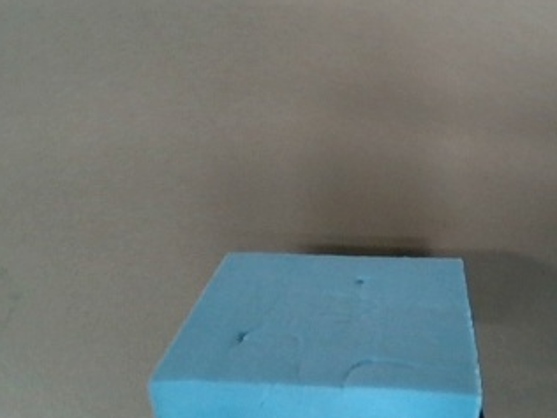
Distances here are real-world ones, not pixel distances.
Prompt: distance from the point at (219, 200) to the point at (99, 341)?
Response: 6.6 centimetres

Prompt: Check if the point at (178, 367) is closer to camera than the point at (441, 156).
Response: yes

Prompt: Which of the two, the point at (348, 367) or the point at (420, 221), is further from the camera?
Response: the point at (420, 221)

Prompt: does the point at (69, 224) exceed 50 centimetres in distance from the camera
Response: no

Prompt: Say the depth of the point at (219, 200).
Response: 20.2 centimetres

